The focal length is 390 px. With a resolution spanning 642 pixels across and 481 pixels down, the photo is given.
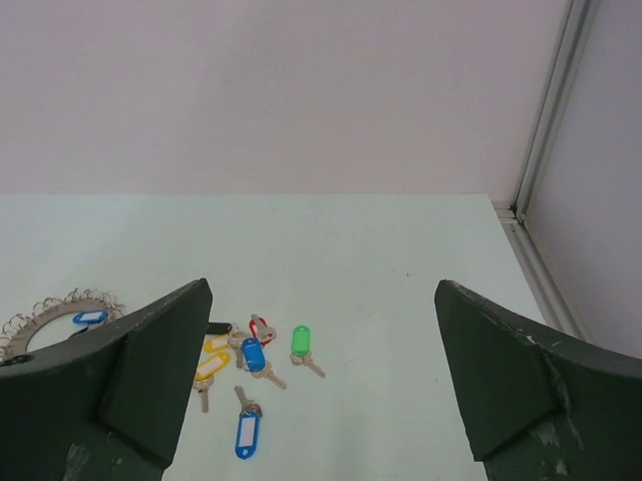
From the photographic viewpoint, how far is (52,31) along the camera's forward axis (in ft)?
2.101

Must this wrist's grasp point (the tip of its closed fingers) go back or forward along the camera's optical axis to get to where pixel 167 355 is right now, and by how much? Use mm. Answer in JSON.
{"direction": "back", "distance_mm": 40}

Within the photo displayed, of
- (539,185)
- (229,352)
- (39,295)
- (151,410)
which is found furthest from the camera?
(539,185)

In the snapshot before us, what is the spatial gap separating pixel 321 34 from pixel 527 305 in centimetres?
50.3

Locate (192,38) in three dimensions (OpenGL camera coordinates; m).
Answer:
(-0.215, 0.331, -0.627)

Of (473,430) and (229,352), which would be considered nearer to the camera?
(473,430)

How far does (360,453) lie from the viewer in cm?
39.2

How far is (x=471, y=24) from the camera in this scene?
1.902ft

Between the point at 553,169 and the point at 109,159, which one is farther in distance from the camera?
the point at 109,159

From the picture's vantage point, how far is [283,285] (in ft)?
1.933

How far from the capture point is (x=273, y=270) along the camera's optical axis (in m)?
0.617

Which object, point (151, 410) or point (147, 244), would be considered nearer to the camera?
point (151, 410)

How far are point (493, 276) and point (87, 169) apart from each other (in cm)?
79.8

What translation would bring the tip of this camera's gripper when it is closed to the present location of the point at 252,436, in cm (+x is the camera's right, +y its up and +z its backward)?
(-7.6, -18.6, -26.0)

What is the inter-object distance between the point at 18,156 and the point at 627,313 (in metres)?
1.079

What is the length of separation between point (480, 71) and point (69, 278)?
2.414 ft

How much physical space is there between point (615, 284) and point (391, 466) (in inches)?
13.95

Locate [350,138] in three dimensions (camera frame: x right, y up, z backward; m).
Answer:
(0.045, 0.189, -0.711)

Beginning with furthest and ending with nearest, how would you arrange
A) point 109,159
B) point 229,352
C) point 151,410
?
point 109,159
point 229,352
point 151,410

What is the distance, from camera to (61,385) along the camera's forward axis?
6.6cm

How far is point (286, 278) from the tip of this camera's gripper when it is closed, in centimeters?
45.7

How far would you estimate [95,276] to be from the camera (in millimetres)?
623

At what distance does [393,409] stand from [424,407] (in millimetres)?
34

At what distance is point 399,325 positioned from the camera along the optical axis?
519mm

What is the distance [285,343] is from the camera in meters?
0.505

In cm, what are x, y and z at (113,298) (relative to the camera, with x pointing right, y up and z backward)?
(-31.6, -8.2, -58.2)

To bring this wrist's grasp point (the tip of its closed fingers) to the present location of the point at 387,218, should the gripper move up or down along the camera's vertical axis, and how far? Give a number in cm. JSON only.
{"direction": "up", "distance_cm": 6.1}
